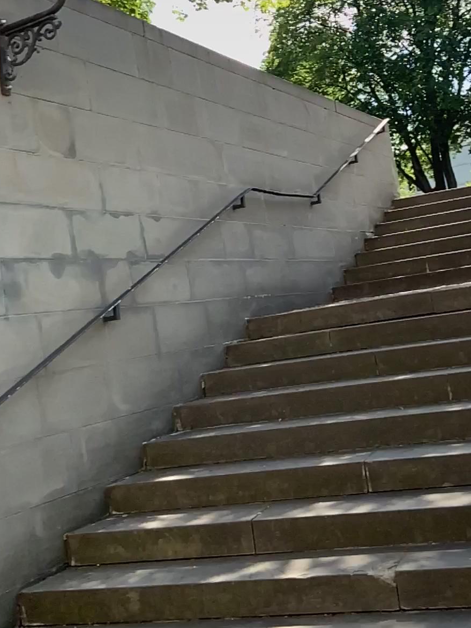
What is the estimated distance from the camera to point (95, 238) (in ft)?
15.9

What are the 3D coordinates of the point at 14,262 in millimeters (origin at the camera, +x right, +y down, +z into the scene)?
(-1069, -254, 4241)

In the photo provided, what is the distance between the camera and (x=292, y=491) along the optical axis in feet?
13.5

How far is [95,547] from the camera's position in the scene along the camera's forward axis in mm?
4046

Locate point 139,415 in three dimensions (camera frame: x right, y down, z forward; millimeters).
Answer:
(-532, 560, 4908)

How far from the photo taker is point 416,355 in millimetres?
4928

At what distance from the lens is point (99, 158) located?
497 centimetres

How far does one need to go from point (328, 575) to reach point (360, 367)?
5.52ft

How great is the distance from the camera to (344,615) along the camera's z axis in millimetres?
3324

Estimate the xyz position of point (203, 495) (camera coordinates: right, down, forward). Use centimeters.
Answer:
(-15, 87, 423)

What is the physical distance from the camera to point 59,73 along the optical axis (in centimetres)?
488

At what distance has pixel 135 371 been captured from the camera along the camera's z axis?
496cm

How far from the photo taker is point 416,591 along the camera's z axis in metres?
3.31
